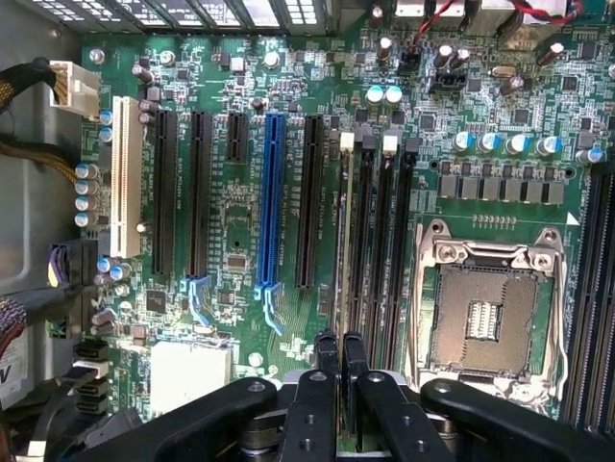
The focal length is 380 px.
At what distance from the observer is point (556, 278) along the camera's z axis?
0.191 m

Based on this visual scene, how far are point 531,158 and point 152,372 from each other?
23.3 cm

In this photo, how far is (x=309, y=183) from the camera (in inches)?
7.68

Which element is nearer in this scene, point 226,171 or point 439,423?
point 439,423

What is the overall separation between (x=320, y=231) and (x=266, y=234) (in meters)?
0.029

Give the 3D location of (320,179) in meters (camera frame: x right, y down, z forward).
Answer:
(0.007, -0.030, 0.201)

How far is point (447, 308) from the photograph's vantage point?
0.199 m

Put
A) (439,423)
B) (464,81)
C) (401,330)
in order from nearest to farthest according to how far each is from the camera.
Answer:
(439,423) < (464,81) < (401,330)

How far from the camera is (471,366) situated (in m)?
0.200

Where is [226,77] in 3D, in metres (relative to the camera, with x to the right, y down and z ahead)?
(-0.044, -0.085, 0.204)

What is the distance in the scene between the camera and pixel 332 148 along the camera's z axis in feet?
0.656

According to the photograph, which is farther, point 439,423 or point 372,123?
point 372,123

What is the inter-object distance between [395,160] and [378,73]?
0.149 feet

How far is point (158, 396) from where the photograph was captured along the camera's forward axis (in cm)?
21.3

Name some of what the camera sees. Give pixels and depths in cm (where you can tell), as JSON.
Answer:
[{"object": "ram", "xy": [344, 242]}, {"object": "motherboard", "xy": [232, 221], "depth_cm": 21.1}]

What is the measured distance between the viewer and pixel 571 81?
184 millimetres

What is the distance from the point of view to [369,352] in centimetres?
20.4

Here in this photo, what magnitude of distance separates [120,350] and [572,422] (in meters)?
0.255
